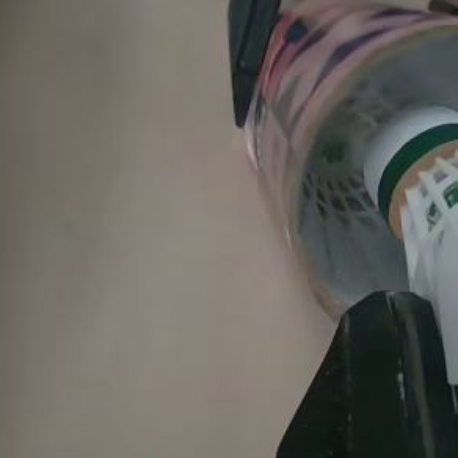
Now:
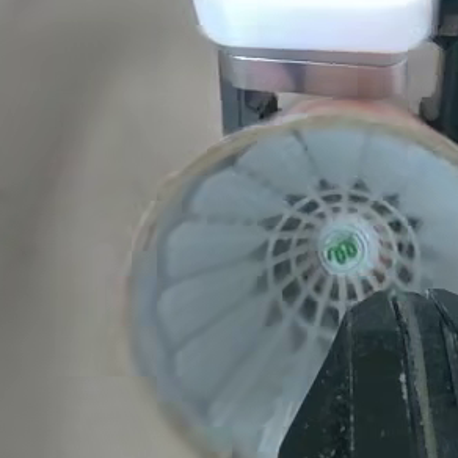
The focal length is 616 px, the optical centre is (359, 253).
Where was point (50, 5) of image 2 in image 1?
out of view
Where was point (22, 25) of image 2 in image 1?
out of view
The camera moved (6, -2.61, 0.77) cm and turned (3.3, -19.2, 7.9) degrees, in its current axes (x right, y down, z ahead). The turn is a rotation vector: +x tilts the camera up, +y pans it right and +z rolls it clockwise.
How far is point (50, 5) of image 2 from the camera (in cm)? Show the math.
Match in image 1: out of view, so can't triangulate
Depth: about 26.5 cm
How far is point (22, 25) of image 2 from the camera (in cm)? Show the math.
Match in image 1: out of view, so can't triangulate
Depth: about 25.9 cm
